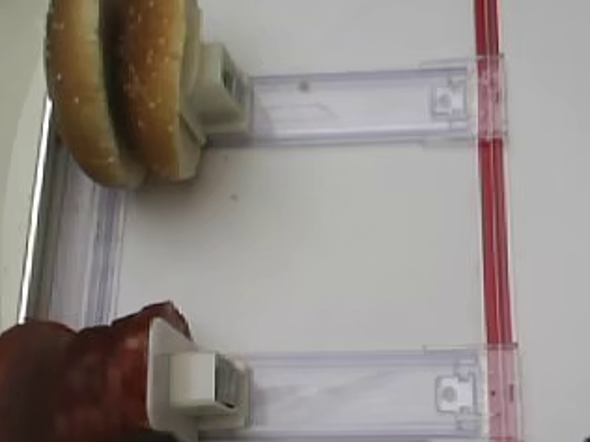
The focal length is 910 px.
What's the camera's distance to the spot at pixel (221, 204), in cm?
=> ~39.3 cm
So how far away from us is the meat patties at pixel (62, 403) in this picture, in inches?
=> ~12.5 in
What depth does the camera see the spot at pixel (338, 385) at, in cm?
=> ~35.5 cm
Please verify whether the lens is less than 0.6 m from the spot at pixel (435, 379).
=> yes
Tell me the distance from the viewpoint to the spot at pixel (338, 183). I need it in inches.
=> ~15.2 in
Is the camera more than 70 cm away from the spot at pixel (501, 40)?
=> no
